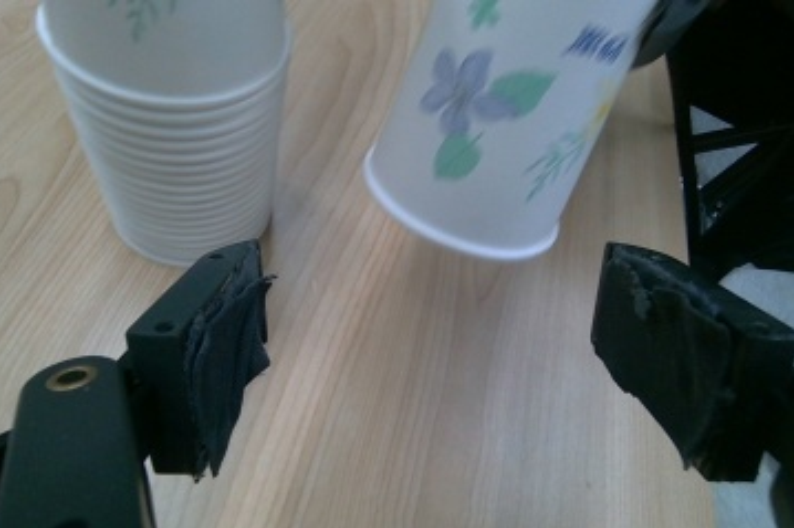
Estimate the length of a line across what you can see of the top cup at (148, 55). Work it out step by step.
Physical span ≈ 6.4 cm
Edge pixels: (51, 55), (281, 55)
Apparent span = 281 − 51 = 230 px
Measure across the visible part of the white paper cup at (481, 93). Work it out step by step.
Physical span ≈ 5.1 cm
Edge pixels: (410, 62), (594, 143)
Apparent span = √((594 − 410)² + (143 − 62)²) = 201 px
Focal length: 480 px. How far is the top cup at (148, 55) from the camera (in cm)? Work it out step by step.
Depth = focal length × physical span ÷ apparent span = 480 × 6.4 ÷ 230 = 13.4 cm
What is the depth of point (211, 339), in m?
0.07
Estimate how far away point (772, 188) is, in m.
0.35
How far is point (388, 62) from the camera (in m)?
0.32
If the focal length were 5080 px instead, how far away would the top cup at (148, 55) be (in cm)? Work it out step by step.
Depth = focal length × physical span ÷ apparent span = 5080 × 6.4 ÷ 230 = 141.4 cm
